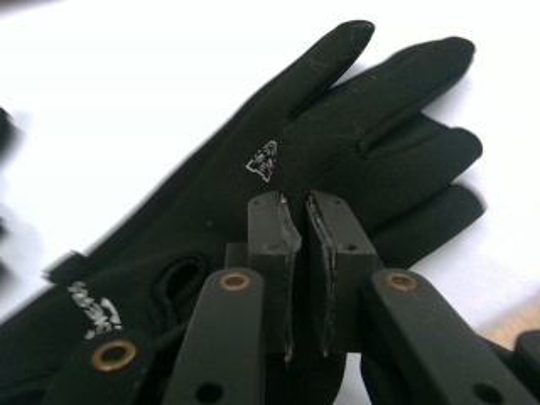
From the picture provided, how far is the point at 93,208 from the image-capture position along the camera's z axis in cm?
15.5

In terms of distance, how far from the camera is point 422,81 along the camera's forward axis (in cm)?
13.9

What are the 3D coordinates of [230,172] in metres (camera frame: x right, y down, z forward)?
(-0.014, -0.010, 0.125)

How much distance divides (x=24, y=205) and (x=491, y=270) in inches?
7.31

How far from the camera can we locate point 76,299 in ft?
0.322

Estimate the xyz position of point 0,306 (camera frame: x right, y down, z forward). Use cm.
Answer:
(-9.1, 3.5, 12.1)

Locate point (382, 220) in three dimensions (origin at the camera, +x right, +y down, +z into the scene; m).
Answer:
(0.036, 0.006, 0.117)

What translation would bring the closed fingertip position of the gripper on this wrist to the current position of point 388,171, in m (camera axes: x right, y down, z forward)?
(0.032, -0.017, 0.008)

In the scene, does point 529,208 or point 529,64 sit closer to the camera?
point 529,208

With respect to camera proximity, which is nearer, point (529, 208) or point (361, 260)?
point (361, 260)

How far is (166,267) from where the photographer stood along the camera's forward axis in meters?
0.108

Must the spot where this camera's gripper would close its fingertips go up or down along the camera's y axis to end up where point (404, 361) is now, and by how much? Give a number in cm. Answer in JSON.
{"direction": "down", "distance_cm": 1.7}

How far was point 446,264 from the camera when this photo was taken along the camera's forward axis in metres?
0.118

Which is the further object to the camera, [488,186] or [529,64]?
[529,64]

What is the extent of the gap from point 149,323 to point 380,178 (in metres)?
0.083

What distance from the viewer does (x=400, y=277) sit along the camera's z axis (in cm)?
7.0

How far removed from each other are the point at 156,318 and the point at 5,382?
38mm

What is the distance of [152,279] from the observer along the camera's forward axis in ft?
0.347

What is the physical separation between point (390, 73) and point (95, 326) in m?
0.130

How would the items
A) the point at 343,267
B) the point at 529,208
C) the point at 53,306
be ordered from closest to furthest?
the point at 343,267, the point at 53,306, the point at 529,208

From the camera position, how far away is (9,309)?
0.119 meters

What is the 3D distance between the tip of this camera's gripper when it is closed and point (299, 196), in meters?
0.010

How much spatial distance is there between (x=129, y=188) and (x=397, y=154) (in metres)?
0.110

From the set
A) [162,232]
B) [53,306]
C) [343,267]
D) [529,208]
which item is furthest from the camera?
[529,208]

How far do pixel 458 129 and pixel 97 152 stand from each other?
15.2 cm

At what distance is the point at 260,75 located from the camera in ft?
0.597

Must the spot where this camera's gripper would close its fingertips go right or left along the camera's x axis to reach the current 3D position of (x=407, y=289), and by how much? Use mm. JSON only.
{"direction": "right", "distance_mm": 18}
